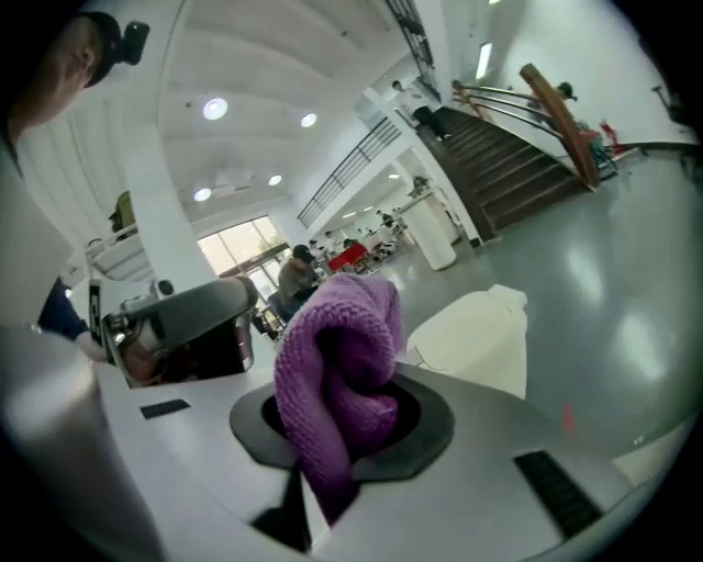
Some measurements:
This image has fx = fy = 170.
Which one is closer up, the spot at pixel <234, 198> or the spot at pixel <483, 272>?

The spot at pixel <483, 272>

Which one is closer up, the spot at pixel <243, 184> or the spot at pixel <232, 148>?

The spot at pixel <232, 148>

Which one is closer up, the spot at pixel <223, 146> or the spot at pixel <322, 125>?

The spot at pixel <223, 146>

